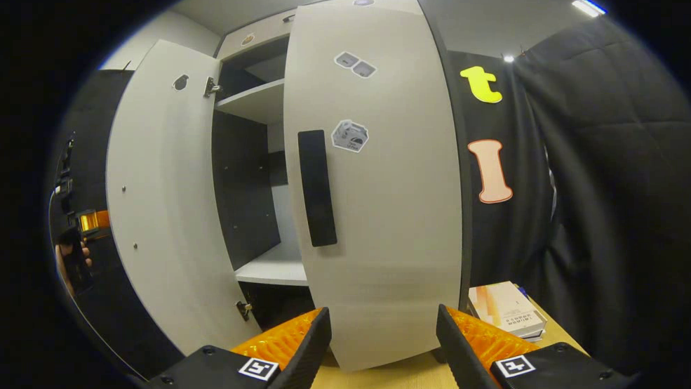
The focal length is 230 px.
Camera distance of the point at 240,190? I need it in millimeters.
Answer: Looks like 553 millimeters.
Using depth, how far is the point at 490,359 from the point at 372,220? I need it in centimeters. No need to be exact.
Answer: Around 25 centimeters, point to point.
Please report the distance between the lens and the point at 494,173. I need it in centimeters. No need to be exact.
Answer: I'd say 81 centimeters.
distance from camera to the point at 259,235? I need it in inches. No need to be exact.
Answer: Close to 24 inches.
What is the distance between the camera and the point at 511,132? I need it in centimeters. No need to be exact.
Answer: About 82 centimeters from the camera.
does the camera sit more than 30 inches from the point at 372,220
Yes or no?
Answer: no
